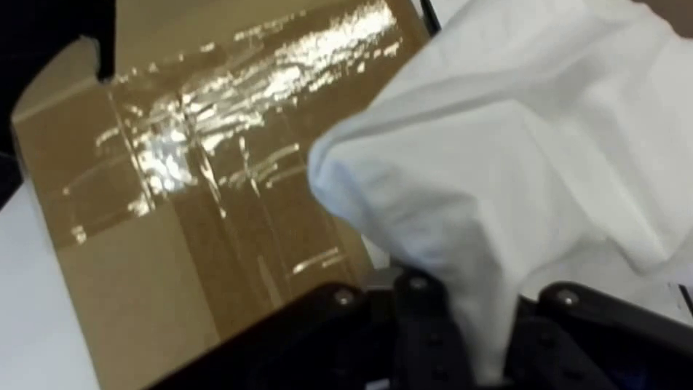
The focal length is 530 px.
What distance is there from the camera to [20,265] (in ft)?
0.842

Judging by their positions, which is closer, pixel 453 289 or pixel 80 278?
pixel 453 289

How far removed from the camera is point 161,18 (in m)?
0.200

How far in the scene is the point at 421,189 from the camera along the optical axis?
123 millimetres

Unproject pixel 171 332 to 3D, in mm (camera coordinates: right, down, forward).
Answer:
(-59, 47, 178)

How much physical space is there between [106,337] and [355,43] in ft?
0.452

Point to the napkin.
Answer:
(569, 141)

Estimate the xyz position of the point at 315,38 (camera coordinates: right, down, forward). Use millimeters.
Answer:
(-12, -59, 201)

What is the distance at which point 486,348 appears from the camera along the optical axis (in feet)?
0.357

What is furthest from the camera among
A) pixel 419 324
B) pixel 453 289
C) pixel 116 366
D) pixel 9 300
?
pixel 9 300

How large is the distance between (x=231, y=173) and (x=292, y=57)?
49 mm

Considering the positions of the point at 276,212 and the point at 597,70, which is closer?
the point at 597,70

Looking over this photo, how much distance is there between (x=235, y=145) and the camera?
0.626 ft

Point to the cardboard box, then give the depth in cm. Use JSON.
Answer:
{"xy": [205, 200], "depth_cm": 18.6}

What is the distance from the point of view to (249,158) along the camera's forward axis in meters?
0.190

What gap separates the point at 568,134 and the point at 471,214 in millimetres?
36

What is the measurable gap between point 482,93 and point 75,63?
0.153m

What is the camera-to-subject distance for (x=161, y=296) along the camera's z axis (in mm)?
180

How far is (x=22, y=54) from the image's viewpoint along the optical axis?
106.3 cm
